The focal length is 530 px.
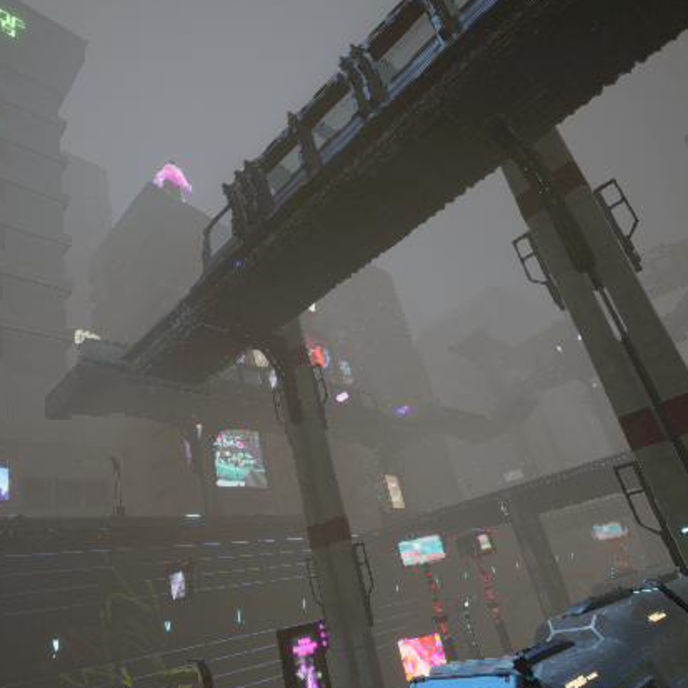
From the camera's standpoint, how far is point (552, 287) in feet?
67.2

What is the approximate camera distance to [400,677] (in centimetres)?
4156

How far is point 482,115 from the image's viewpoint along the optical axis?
1911 cm

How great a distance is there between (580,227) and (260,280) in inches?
486

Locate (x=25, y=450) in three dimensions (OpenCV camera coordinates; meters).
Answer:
(-27.23, 9.08, 41.61)

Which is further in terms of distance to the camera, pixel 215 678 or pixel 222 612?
pixel 222 612

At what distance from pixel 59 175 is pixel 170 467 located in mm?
37832

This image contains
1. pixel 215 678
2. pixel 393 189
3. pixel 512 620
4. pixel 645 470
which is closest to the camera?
pixel 645 470

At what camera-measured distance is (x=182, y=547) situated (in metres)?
32.1

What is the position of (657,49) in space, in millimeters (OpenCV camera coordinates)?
(9369, -8902, 18818)

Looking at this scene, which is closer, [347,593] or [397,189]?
[397,189]

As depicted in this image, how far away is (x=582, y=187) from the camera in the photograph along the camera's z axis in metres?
20.4

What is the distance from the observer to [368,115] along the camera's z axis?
19.1 metres

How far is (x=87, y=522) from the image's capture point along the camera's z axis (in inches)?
1148

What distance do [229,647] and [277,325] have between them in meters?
20.7

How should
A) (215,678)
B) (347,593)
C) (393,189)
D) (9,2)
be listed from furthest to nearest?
(9,2) > (215,678) > (347,593) > (393,189)

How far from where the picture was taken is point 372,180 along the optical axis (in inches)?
799

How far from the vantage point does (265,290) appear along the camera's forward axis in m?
24.5

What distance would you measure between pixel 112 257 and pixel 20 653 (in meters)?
53.2

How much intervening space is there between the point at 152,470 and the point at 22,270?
23.6 meters

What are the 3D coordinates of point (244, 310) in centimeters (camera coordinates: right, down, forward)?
(-494, -154, 2551)

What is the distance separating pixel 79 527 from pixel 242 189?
2120 centimetres

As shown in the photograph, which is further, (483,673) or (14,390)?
(14,390)
